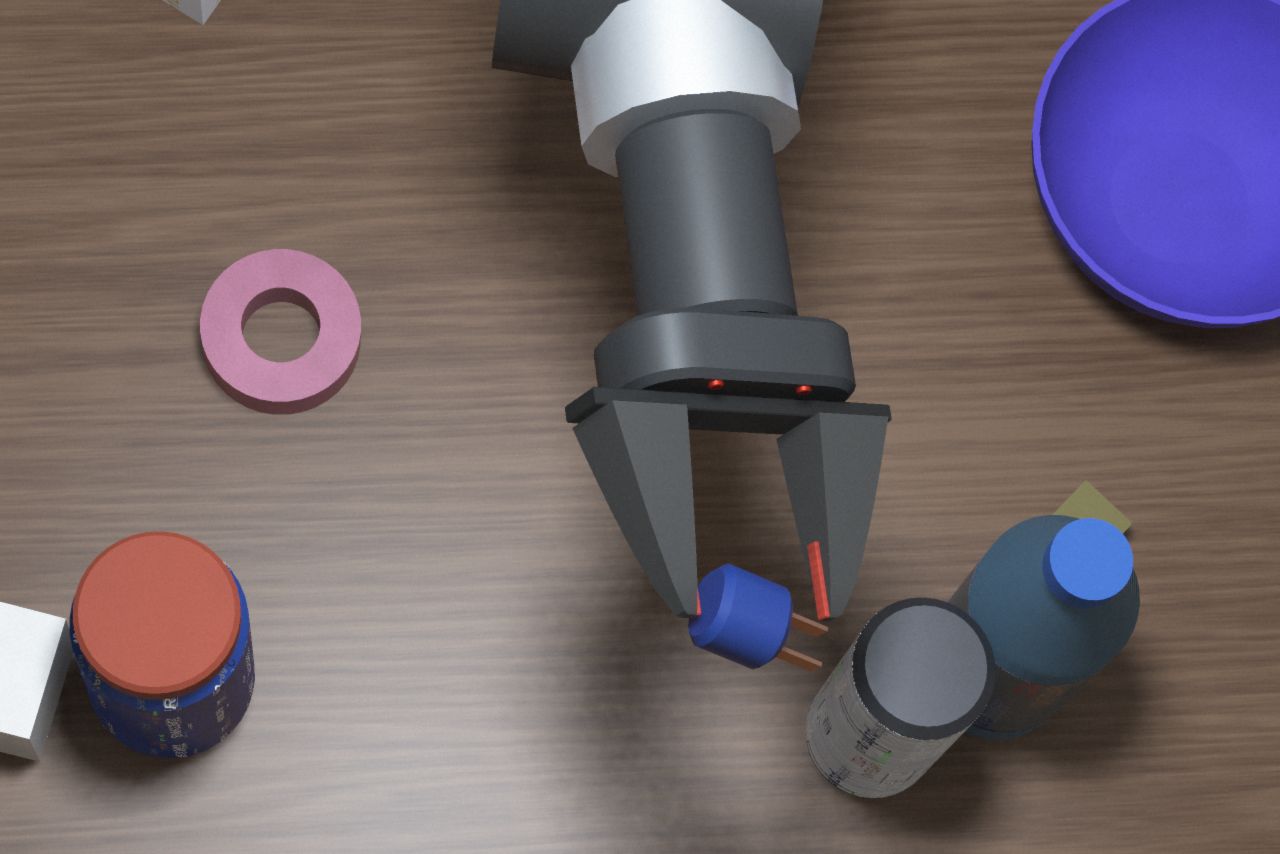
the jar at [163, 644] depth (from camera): 1.19 meters
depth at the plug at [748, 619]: 1.05 meters
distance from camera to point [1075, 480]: 1.37 meters
